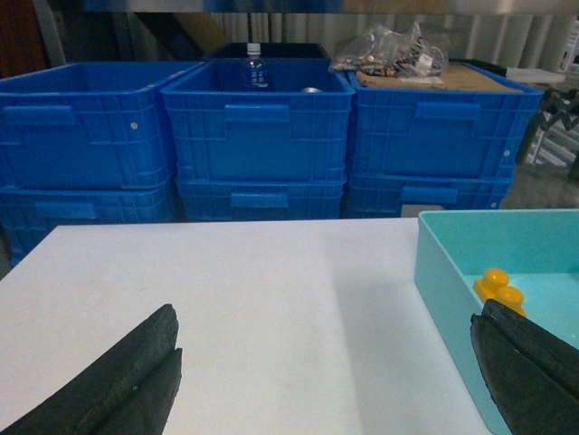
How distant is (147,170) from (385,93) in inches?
16.37

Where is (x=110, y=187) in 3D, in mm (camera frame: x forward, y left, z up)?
(612, 315, 67)

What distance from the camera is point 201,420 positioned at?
0.33 metres

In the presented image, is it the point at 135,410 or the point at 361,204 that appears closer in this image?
the point at 135,410

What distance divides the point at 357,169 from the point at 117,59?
0.91 m

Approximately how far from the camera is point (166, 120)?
617 millimetres

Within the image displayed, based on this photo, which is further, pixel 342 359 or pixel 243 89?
pixel 243 89

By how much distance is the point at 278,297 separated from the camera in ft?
1.54

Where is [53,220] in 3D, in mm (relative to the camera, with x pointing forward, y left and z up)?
(642, 432, 11)

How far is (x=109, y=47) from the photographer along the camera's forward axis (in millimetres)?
1099

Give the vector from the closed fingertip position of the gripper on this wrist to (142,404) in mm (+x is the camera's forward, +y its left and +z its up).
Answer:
(-15, 45, -19)

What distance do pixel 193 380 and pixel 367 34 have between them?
0.75 m

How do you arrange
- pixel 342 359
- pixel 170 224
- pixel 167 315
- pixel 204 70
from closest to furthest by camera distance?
pixel 167 315
pixel 342 359
pixel 170 224
pixel 204 70

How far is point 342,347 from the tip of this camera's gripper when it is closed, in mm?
320

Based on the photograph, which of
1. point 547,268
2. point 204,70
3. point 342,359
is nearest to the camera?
point 342,359

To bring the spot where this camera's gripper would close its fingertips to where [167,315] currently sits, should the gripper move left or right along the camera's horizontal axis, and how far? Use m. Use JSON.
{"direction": "left", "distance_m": 0.043}

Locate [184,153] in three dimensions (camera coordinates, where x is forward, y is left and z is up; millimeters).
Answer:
(628, 197, 126)

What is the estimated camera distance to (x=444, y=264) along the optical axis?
1.249ft

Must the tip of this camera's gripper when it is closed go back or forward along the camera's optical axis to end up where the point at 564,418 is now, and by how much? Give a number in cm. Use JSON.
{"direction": "back", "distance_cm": 3.1}

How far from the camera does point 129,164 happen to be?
59.0 cm

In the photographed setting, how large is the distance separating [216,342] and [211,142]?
34.8 centimetres

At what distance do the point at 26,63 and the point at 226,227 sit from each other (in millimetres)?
714

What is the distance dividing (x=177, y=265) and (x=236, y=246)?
91 millimetres

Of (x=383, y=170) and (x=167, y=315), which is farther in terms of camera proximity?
(x=383, y=170)

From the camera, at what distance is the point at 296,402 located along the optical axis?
0.34 metres

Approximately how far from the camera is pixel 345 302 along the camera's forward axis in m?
0.46

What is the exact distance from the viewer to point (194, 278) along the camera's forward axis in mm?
504
